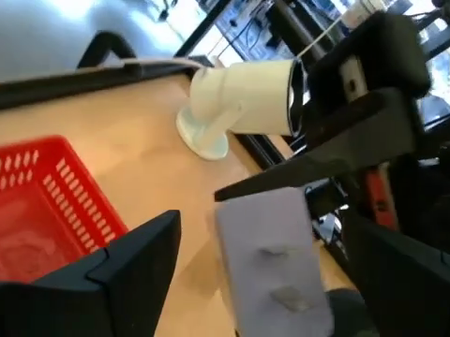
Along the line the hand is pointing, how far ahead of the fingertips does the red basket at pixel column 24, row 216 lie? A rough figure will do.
5 in
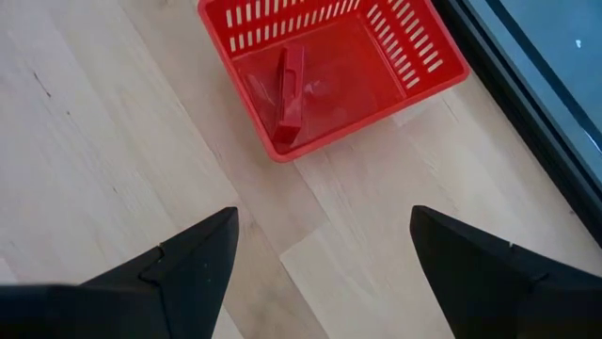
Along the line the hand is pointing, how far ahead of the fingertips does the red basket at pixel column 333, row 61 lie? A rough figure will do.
7 in
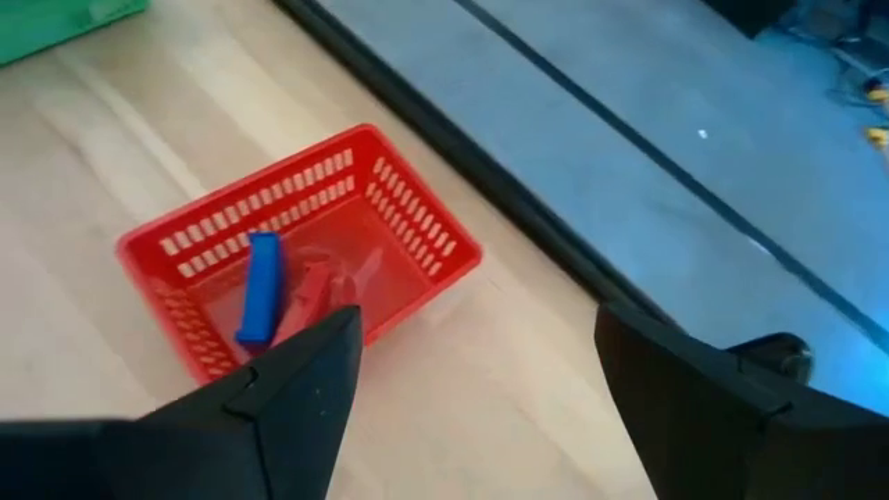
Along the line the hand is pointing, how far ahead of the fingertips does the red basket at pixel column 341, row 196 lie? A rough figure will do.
8 in
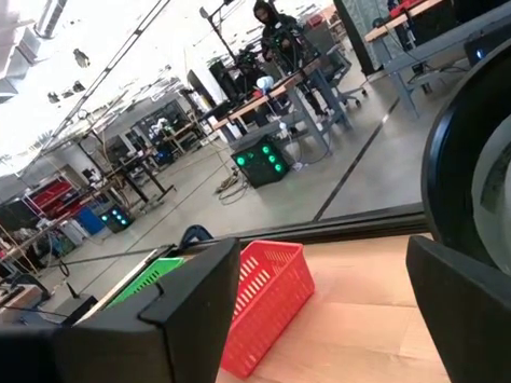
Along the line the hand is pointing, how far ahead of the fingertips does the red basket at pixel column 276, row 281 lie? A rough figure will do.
8 in
